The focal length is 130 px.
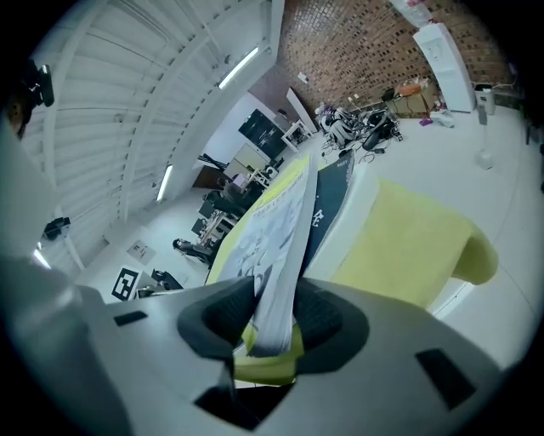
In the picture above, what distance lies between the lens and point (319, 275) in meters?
0.12

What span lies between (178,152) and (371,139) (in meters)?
4.48

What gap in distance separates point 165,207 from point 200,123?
9.715ft

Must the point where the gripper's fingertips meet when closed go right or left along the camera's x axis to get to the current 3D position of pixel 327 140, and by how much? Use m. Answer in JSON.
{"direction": "right", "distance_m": 1.278}

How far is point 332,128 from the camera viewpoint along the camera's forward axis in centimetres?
167.9

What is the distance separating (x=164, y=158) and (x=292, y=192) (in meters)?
4.22

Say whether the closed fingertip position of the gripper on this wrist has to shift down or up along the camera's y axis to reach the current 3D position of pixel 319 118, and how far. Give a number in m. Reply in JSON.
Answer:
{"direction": "up", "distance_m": 3.037}

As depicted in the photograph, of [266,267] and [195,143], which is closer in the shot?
[266,267]

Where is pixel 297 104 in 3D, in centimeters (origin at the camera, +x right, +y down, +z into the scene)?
(91.8, -390.2, 358.9)

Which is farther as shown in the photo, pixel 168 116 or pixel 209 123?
pixel 209 123

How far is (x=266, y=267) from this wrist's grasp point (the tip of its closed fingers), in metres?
0.03

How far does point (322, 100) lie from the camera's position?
2707 mm

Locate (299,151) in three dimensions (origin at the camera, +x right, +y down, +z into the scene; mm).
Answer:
(959, -2236, 4060)

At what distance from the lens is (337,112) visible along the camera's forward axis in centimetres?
217.3

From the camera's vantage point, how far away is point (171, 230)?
3.36 m

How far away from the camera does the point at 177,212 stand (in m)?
3.95

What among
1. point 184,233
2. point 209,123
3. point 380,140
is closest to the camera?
point 380,140

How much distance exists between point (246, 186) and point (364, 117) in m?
2.58

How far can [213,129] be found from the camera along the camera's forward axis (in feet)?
11.22

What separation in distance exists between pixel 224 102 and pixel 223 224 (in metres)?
3.71

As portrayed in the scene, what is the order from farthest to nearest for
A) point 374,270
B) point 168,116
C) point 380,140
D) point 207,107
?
point 207,107, point 168,116, point 380,140, point 374,270

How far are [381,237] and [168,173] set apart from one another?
3911 millimetres

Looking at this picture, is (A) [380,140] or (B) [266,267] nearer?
(B) [266,267]

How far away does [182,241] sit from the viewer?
2272 mm

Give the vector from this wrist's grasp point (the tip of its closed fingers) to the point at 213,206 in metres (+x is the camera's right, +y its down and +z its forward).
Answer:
(-1.025, -0.238, 2.081)

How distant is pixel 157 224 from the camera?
3113 mm

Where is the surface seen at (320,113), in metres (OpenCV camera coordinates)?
(1.407, -2.987, 3.018)
